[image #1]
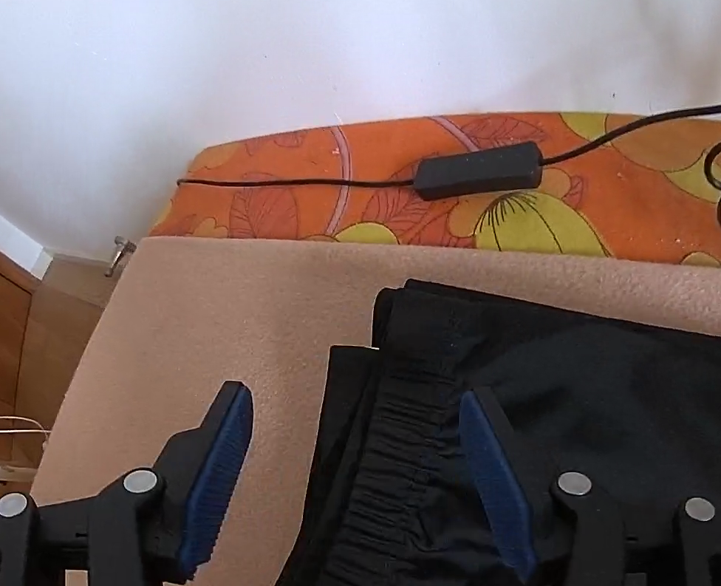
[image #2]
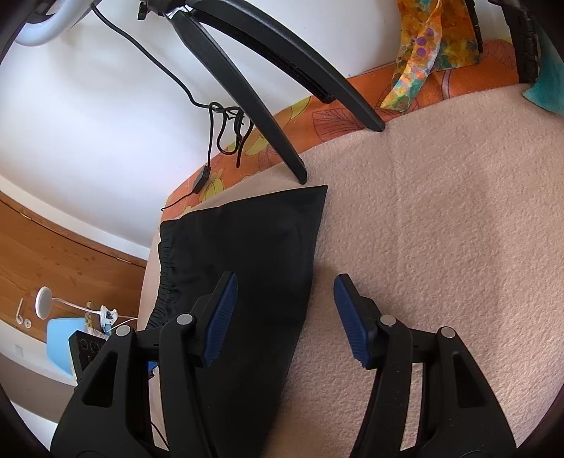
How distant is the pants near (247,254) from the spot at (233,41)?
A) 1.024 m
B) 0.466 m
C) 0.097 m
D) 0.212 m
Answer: D
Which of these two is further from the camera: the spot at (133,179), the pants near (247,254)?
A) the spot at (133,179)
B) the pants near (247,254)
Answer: A
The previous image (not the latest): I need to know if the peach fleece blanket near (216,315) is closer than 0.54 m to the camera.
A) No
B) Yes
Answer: B
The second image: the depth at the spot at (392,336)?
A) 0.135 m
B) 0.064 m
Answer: B
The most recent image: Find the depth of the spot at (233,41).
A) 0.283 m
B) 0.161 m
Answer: B
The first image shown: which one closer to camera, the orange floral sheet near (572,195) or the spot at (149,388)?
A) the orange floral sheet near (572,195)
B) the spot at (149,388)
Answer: A
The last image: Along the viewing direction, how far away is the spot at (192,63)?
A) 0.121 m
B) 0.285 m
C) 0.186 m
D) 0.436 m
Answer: C
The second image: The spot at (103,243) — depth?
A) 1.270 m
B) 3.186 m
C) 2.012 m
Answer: A
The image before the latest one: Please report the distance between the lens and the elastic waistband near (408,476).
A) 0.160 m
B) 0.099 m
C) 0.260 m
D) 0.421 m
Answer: A
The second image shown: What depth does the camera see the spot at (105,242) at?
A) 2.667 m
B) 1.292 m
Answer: B
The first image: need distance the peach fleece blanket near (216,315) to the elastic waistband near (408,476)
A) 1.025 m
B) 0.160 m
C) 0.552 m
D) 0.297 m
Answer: B
